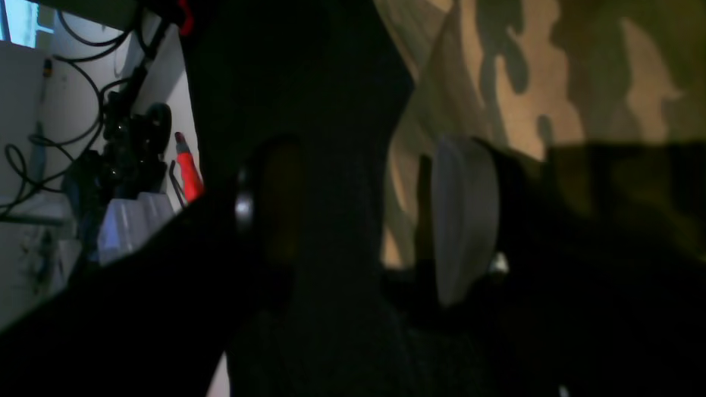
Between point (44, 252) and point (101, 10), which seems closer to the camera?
point (101, 10)

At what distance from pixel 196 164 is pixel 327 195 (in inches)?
9.27

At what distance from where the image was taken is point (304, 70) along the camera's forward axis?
1.058ft

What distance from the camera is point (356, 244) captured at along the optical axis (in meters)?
0.257

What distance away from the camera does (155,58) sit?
0.617 metres

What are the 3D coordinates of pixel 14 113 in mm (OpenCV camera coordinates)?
(-1303, -329, 1655)

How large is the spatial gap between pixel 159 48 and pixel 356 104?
0.467m

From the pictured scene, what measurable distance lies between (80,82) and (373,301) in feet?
3.765

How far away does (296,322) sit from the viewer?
1.000 ft

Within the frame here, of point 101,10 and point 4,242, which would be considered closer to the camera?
point 101,10

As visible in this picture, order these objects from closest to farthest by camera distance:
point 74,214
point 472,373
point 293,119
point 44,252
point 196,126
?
point 472,373 → point 293,119 → point 196,126 → point 74,214 → point 44,252

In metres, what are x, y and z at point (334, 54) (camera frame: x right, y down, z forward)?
(-0.013, -0.101, 0.292)

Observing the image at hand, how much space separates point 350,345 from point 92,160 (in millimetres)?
554

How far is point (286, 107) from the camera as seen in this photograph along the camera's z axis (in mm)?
339

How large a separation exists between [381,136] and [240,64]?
0.226 meters

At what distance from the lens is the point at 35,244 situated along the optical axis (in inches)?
49.27

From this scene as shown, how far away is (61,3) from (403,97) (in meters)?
0.670

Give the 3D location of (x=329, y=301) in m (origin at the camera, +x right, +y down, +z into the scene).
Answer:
(-0.015, 0.069, 0.275)

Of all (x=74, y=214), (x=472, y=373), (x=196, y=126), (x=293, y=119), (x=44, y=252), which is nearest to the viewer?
(x=472, y=373)

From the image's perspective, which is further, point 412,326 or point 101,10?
point 101,10

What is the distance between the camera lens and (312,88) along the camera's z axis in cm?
31.0

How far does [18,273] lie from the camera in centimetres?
135.2

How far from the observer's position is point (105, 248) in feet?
1.596
